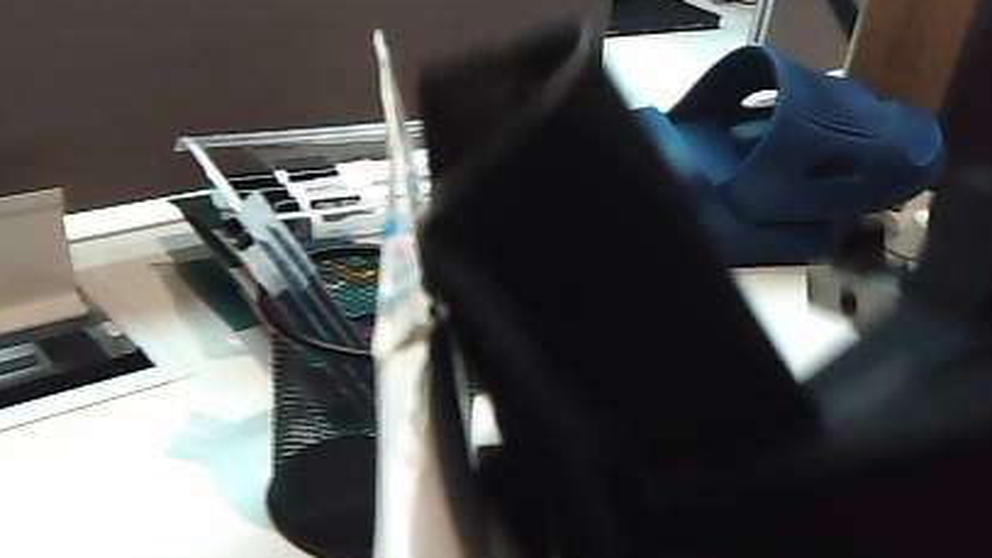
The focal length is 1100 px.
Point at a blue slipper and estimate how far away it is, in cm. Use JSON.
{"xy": [781, 169], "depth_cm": 67.1}
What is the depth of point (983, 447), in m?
0.13
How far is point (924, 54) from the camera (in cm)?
76.2
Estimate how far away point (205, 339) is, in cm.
56.3
